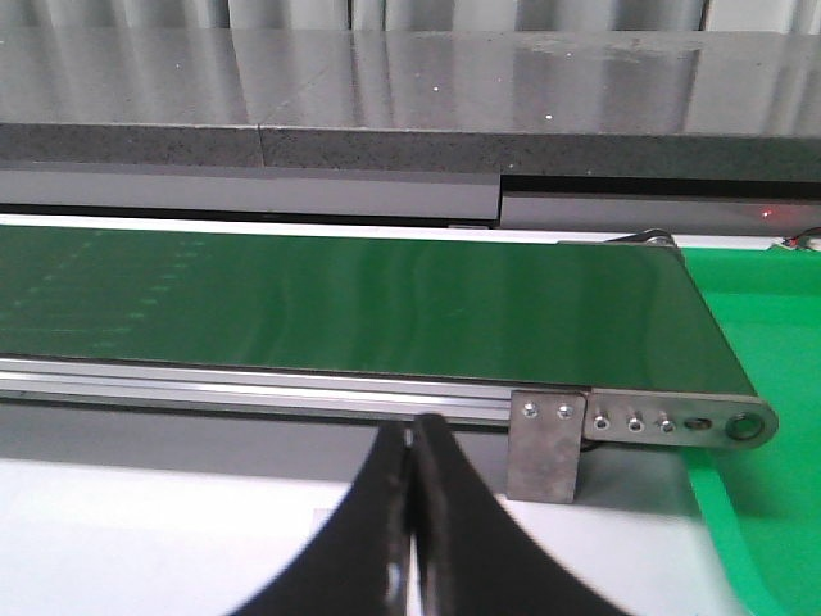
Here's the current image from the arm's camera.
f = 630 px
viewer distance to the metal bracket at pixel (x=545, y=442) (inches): 11.7
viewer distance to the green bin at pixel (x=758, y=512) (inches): 12.0
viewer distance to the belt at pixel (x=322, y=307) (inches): 13.8
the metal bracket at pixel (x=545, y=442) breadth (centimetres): 3.3
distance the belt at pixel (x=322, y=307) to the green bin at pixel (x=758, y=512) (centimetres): 24.2
